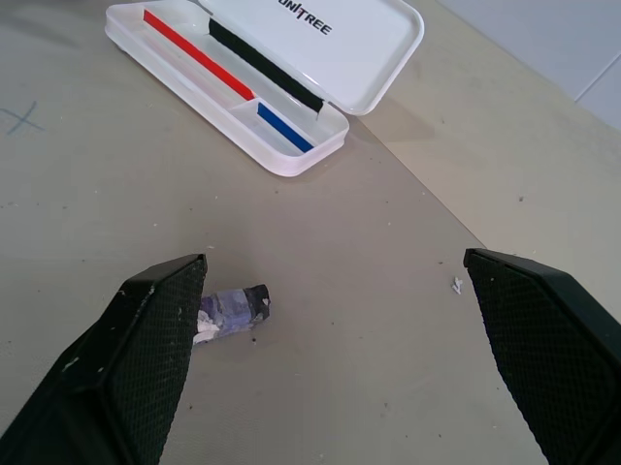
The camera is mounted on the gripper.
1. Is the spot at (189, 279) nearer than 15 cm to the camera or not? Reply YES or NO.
YES
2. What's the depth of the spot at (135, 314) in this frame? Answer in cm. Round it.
Estimated at 7 cm.
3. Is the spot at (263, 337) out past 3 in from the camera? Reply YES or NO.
YES
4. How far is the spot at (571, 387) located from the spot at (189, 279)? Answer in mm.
I get 79 mm.
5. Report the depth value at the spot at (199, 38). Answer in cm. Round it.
Somewhere near 32 cm.
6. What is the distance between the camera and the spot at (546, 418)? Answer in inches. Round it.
Roughly 3 in from the viewpoint.
